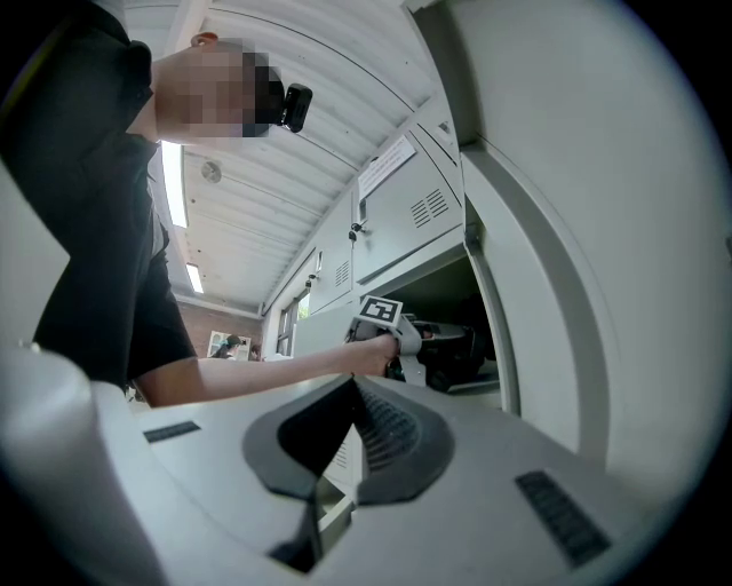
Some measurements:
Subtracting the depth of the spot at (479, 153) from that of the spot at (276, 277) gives 3.22 m.
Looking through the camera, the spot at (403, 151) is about 0.41 m away.
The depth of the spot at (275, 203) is 1.81 m.
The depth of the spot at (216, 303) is 3.61 m.
